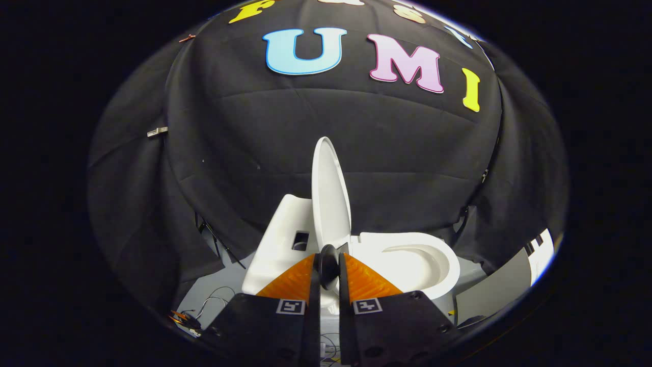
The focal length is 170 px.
Prompt: Distance, the surface at (316, 107) to the black cloth wall at (254, 153) (inches)?
Response: 12.8 inches

Prompt: In this picture, how far from the camera is the surface at (198, 166) (inches)?
Response: 24.3 inches

Prompt: What's the depth of the black cloth wall at (254, 153) in this frame (inches)?
Response: 24.9 inches

Prompt: What distance is there between the surface at (328, 86) and the surface at (263, 221) (inches)?
Response: 32.2 inches

